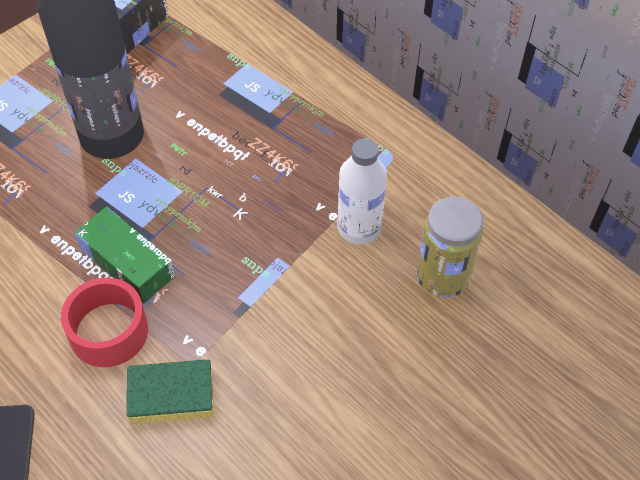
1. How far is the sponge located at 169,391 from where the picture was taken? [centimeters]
104.6
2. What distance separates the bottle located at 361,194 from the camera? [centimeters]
109.9
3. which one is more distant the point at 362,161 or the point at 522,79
point at 522,79
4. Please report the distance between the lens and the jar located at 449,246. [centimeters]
105.3
